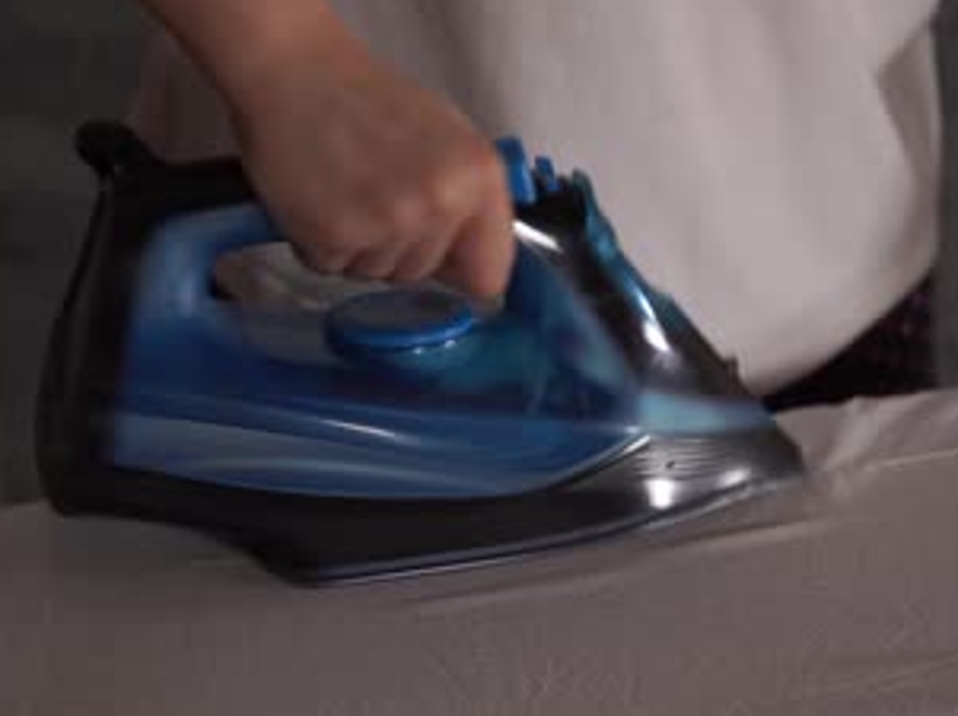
Operator: how long the steam iron at (380,386) in real life
In cm, please.
Robot: 27 cm
Operator: What distance separates the steam iron at (380,386) from the camera? In cm, please.
Robot: 130 cm
